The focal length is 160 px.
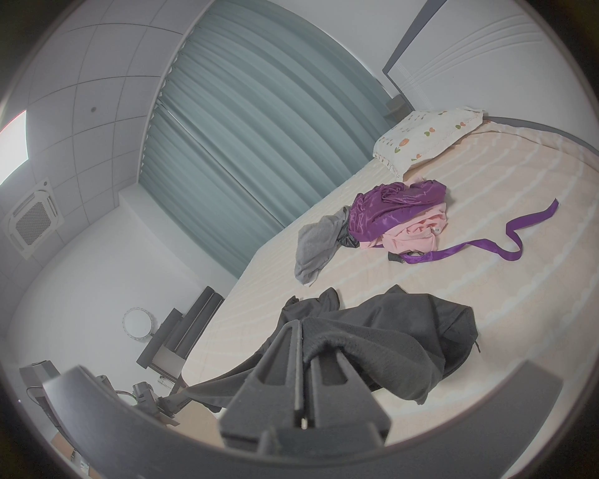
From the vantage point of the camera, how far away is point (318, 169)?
4.812ft

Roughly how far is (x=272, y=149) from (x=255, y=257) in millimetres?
1087

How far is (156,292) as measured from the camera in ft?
6.76

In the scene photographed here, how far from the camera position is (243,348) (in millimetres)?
516

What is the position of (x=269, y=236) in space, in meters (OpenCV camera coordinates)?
(-0.385, -0.045, 2.100)

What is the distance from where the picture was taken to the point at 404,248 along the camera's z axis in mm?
306

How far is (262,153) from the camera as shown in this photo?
149.6 centimetres

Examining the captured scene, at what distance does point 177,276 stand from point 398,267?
3245 mm

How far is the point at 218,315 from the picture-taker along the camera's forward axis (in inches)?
43.70

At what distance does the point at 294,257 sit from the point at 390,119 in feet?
4.60

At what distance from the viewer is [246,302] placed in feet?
2.74

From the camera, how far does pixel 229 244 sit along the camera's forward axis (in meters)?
2.41

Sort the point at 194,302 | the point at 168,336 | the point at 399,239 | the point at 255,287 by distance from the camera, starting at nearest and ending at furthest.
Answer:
the point at 399,239 → the point at 255,287 → the point at 168,336 → the point at 194,302

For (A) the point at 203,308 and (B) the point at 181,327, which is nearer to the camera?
(B) the point at 181,327

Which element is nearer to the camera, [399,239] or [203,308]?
[399,239]

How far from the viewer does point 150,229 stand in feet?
6.85

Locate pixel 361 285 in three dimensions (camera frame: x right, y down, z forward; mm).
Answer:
(146, 108, 360)

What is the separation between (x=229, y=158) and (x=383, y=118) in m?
1.59

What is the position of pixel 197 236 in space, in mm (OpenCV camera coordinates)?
(-1745, -53, 2515)

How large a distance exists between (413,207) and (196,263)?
2987mm

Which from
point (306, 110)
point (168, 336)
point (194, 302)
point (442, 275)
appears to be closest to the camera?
point (442, 275)

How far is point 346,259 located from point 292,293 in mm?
233

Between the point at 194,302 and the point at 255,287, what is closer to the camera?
the point at 255,287
